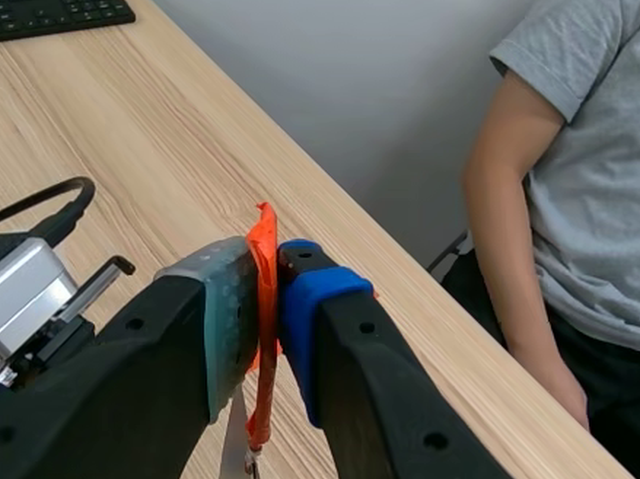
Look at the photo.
Please report the distance between the lens and pixel (578, 35). Tell me briefly. Answer: 71.1cm from the camera.
distance pixel (578, 35) and pixel (346, 213)
Tell me briefly. Answer: Approximately 38.9cm.
How far is pixel (164, 127) from me, looking through this camera? Answer in a sentence. Answer: That's 62.9cm.
